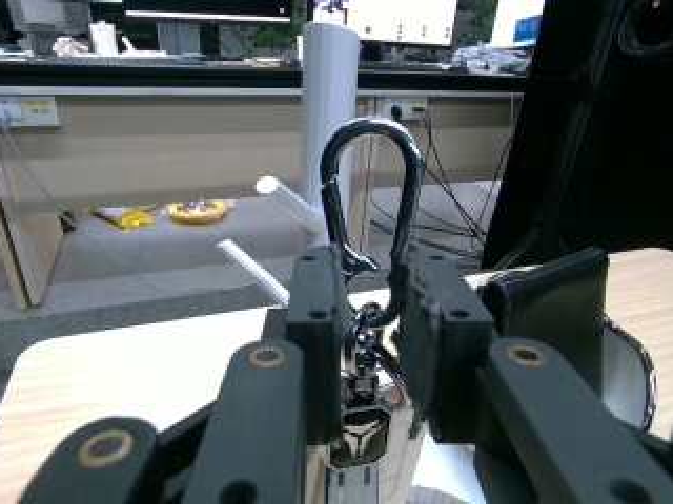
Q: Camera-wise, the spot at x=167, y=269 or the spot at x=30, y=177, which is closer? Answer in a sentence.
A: It's the spot at x=30, y=177.
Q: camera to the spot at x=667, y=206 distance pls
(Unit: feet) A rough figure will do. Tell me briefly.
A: About 4 ft from the camera.
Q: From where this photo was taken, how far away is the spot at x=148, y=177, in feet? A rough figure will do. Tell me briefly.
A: Estimated at 5 ft.
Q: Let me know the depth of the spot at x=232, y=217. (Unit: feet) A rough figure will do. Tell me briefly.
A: 7 ft or so.
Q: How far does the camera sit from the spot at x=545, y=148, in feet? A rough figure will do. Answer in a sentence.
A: Its depth is about 5 ft.
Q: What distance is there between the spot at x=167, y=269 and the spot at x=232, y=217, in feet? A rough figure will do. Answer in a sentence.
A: My estimate is 2 ft.
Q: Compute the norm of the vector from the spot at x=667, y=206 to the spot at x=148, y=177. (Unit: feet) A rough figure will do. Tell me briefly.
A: About 5 ft, straight-line.
